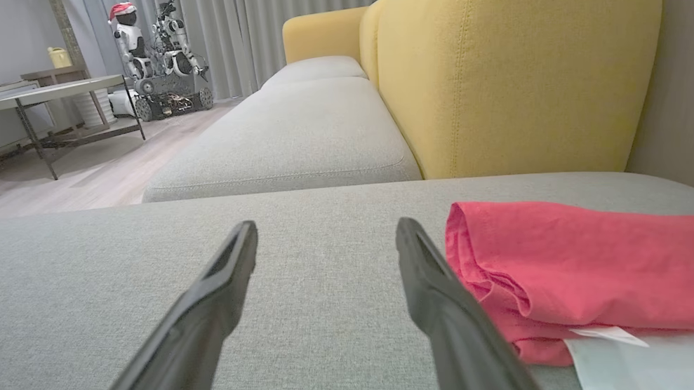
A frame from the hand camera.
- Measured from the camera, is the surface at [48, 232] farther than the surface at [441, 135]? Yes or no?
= No.
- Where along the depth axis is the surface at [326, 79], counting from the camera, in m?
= 1.51
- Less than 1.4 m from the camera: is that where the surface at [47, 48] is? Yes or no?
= No.
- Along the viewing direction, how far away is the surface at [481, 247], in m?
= 0.25
